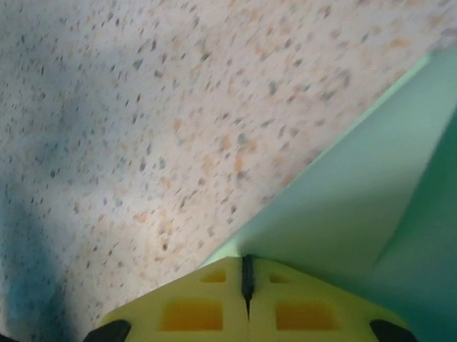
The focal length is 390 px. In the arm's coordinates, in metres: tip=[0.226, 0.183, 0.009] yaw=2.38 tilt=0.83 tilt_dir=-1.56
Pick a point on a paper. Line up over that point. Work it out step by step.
Paper: pixel (390, 192)
Where the gripper would land: (260, 275)
Error right in the picture ≈ 0.034 m
Error up in the picture ≈ 0.022 m
Picture right, in the arm's axes = (cos(yaw), sin(yaw)) = (cos(2.38), sin(2.38)) = (-0.724, 0.690)
Picture up, in the arm's axes = (-sin(yaw), cos(yaw)) = (-0.690, -0.724)
Move = error right × picture right + error up × picture up = 0.034 × (-0.724, 0.690) + 0.022 × (-0.690, -0.724) = (-0.040, 0.008) m
Goal = tip + move = (0.226, 0.183) + (-0.040, 0.008) = (0.186, 0.191) m
Distance to move = √((-0.040)² + 0.008²) = 0.041 m
Lined up before the move (within 0.02 m)? 0.041 ≥ 0.02, so no
